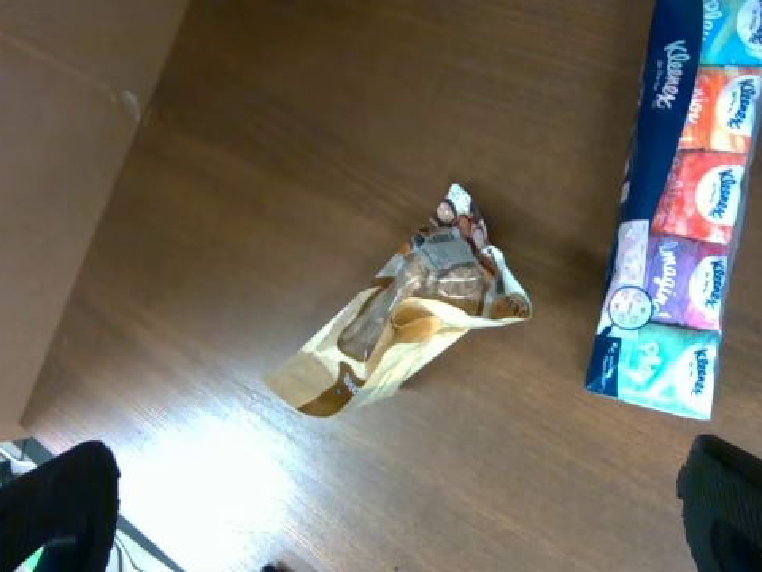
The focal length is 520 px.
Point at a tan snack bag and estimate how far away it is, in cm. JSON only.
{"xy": [445, 291], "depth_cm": 36.7}
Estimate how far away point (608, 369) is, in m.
0.319
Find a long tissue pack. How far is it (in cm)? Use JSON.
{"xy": [713, 38], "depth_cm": 31.3}
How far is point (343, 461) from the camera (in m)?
0.440
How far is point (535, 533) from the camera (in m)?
0.381
